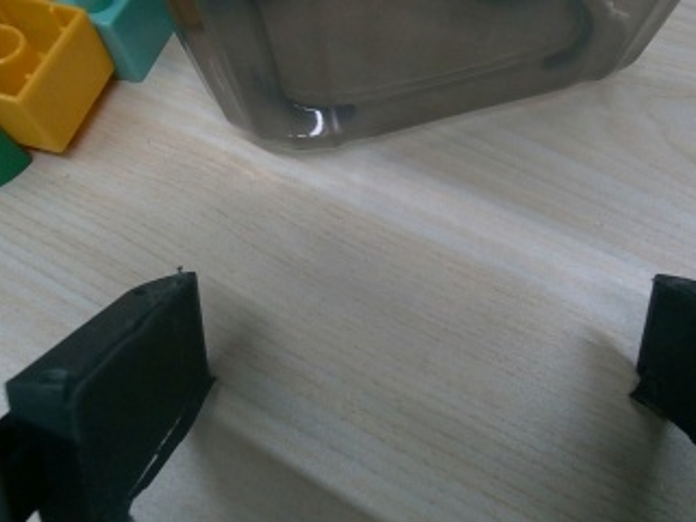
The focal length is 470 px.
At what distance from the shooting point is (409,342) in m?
0.100

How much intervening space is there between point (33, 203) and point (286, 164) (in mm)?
63

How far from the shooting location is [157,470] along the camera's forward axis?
9.0cm

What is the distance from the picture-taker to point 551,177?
11.7 centimetres

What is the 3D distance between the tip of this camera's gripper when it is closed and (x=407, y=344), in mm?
17

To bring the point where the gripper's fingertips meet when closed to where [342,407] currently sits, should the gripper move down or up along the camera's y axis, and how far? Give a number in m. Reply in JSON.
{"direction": "down", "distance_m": 0.023}

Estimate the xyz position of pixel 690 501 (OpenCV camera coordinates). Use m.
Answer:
(0.063, 0.044, 0.082)

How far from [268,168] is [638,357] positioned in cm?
9.6

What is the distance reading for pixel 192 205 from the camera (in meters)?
0.119

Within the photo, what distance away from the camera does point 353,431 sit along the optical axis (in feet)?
0.303

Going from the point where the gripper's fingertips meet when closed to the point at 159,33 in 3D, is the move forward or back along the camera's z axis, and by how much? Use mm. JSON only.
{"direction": "forward", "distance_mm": 29}

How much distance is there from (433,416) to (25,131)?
0.117m

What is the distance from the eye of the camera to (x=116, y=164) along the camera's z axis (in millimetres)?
127

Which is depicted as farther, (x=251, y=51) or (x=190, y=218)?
(x=190, y=218)

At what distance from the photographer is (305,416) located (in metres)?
0.094

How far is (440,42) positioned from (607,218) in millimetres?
58

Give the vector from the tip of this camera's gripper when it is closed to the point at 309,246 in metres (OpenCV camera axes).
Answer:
(-0.025, -0.010, 0.000)

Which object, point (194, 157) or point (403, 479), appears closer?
point (403, 479)

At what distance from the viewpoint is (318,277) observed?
0.355 feet

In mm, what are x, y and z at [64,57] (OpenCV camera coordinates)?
(-68, -49, 118)

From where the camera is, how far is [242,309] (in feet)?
0.347

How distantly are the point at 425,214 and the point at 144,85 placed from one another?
90mm

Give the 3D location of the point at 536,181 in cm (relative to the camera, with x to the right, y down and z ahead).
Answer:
(4.8, -2.0, 11.7)

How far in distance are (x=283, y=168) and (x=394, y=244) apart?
0.036m
